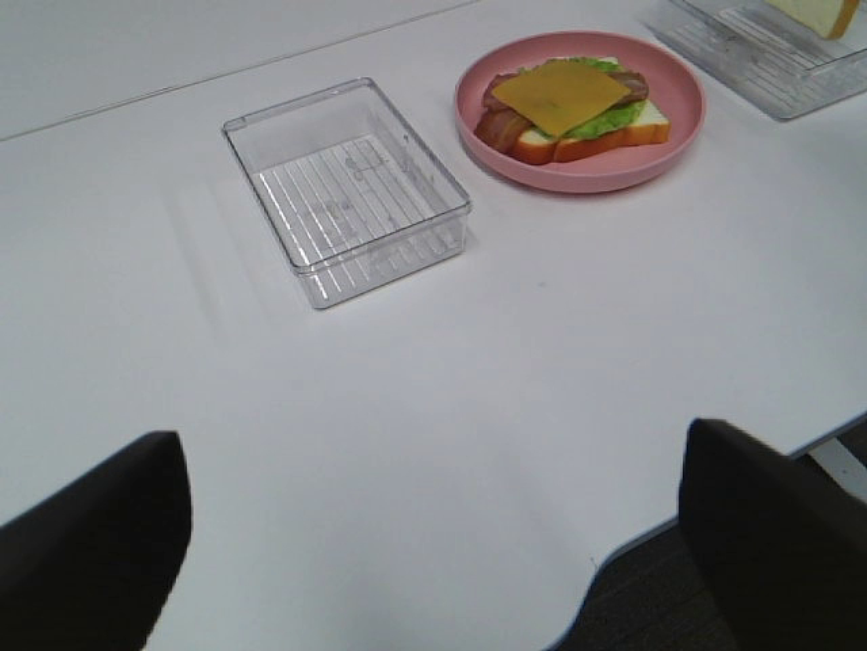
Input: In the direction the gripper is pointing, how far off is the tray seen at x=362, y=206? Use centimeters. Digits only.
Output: 42.8
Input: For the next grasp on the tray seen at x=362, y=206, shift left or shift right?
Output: left
